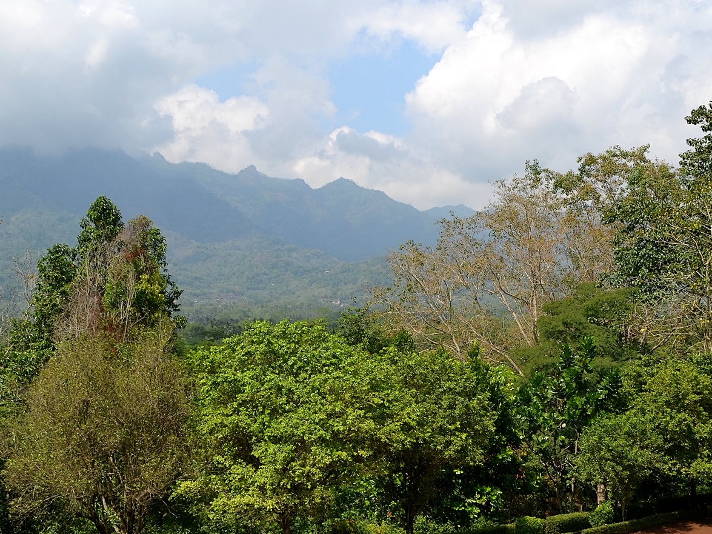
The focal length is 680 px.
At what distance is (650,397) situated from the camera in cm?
2080

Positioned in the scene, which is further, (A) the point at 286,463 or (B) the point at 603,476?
(B) the point at 603,476

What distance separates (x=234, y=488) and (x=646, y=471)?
12.5 metres

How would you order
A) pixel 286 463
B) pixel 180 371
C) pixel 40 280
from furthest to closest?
1. pixel 40 280
2. pixel 180 371
3. pixel 286 463

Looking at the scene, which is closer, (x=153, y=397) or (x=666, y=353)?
(x=153, y=397)

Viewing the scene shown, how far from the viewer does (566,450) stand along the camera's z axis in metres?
23.4

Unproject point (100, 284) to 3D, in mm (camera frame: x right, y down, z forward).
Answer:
(-12483, 850, 34906)

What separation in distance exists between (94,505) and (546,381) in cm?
1483

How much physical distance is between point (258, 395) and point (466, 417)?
5654mm

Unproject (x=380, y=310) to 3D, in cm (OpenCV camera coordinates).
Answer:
(152, 249, 3956)

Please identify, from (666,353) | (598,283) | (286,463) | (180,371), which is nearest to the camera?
(286,463)

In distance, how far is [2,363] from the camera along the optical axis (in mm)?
31587

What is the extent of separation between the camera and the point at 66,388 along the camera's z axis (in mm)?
17158

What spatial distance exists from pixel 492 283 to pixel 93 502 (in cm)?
2395

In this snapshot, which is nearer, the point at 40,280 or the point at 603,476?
the point at 603,476

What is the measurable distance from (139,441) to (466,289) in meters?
23.1

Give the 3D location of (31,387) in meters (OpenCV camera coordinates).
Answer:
(-8.86, 3.30, 19.76)

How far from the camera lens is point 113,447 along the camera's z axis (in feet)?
53.0

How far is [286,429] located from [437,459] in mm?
4586

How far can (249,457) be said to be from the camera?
612 inches

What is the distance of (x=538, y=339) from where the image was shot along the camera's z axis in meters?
29.8

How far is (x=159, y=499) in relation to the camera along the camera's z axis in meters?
18.9

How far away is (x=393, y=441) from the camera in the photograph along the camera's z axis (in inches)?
593
